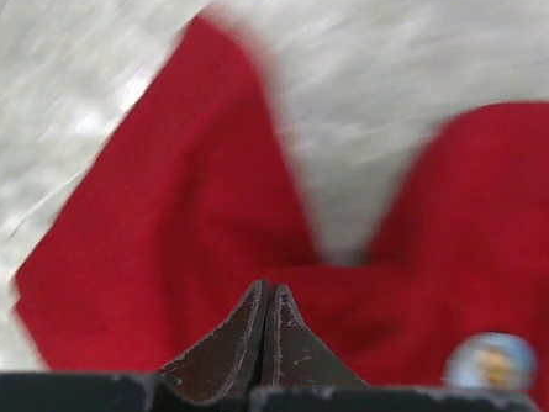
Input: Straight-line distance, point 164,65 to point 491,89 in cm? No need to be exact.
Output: approximately 14 cm
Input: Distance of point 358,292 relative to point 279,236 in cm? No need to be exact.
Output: approximately 4 cm
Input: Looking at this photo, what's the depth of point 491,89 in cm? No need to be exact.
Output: approximately 21 cm
